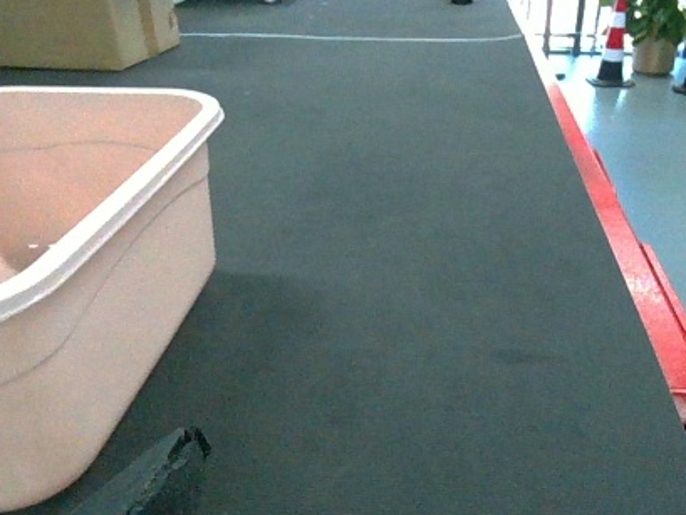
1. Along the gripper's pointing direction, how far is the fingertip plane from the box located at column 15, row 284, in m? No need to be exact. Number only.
0.16
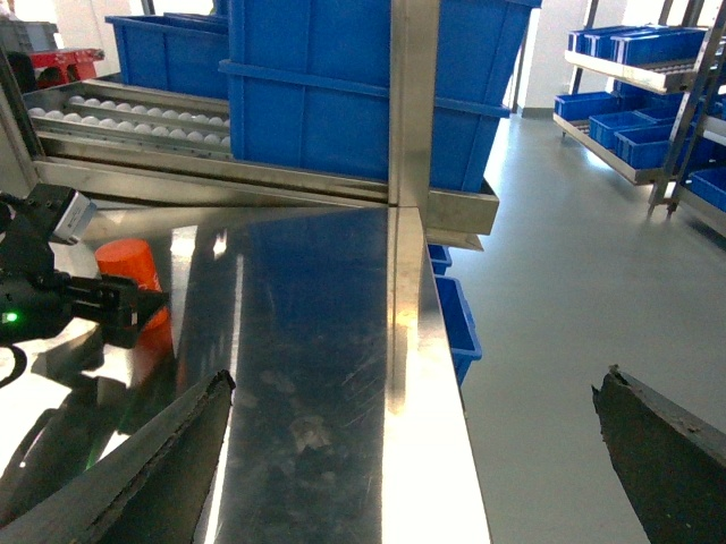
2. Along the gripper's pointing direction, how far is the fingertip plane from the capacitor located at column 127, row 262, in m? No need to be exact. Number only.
0.29
